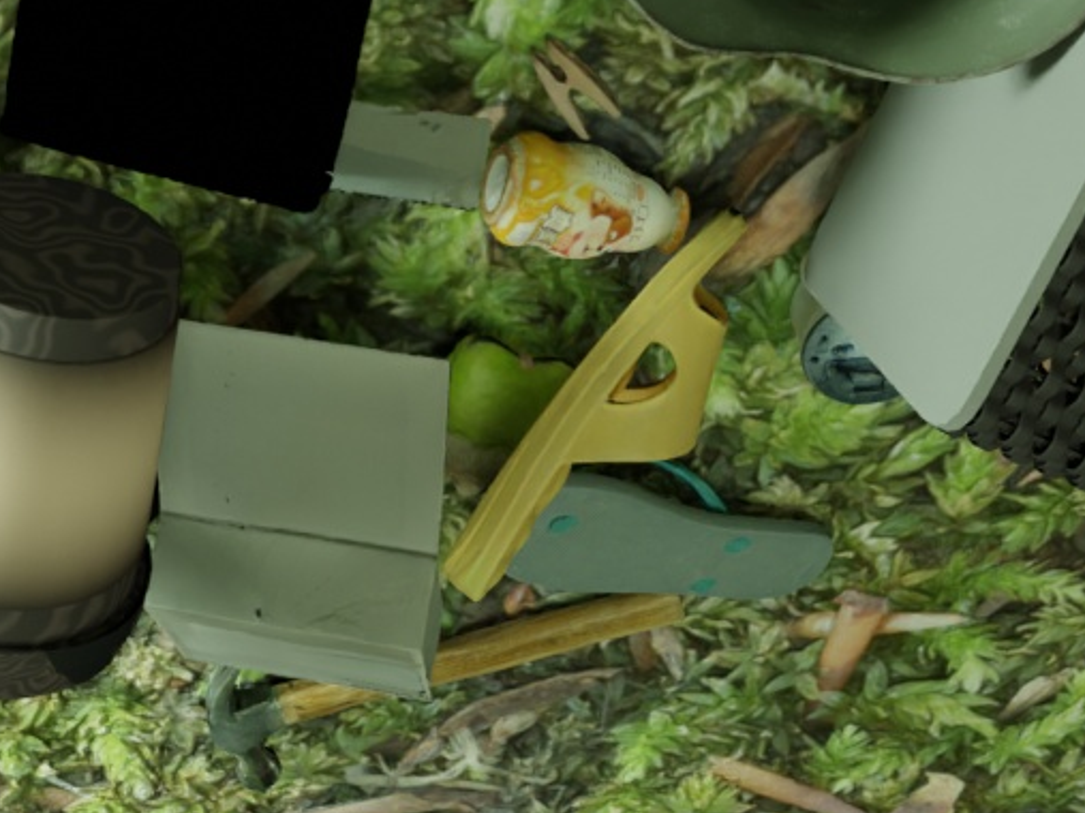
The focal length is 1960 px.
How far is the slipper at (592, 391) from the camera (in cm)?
109.4
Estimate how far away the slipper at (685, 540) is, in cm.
124.6
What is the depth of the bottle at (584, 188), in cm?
106.5
